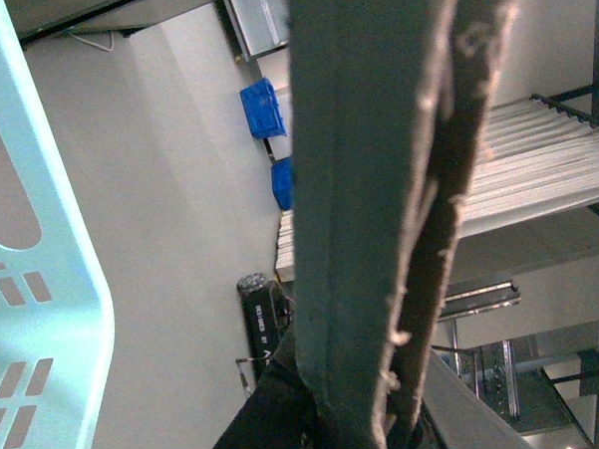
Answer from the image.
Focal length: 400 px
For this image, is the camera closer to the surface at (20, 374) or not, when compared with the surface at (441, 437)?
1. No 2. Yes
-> 1
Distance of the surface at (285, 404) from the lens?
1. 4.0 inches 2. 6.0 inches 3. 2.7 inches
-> 3
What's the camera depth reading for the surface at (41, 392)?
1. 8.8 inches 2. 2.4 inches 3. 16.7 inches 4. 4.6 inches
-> 1
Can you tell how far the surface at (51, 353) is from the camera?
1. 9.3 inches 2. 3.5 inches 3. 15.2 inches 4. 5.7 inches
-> 1
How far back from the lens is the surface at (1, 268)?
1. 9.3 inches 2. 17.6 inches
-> 1
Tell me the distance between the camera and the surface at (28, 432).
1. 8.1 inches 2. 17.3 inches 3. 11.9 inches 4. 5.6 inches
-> 1
